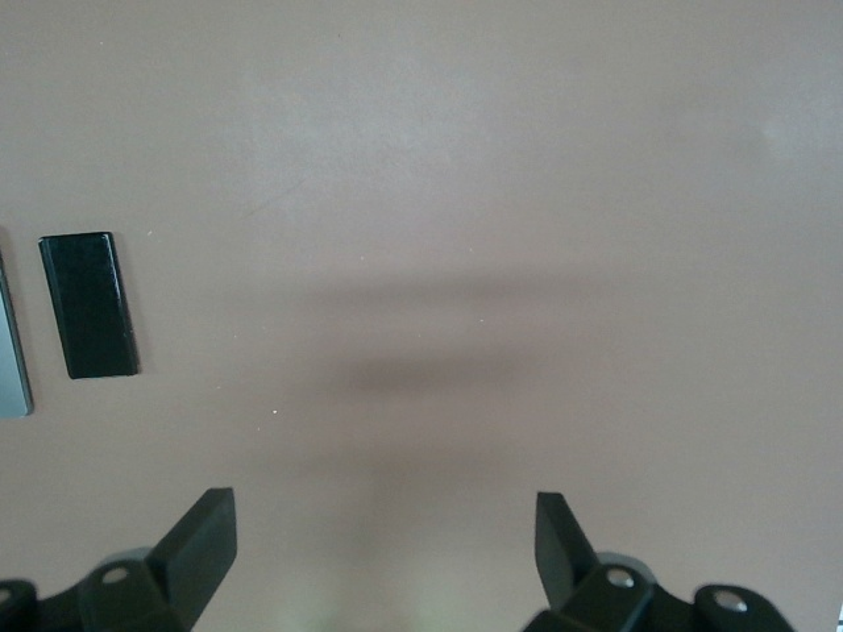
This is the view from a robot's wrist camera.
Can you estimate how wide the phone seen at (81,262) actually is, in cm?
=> ~7.7 cm
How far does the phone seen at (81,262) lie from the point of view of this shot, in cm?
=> ~53.5 cm
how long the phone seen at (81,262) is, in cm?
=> ~15.5 cm
